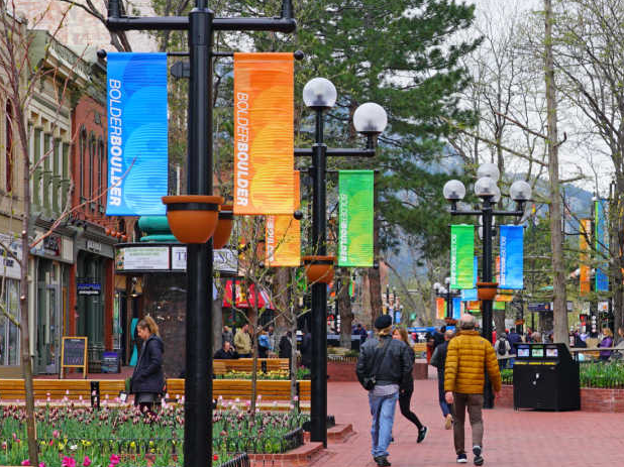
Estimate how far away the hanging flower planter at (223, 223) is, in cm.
1396.1
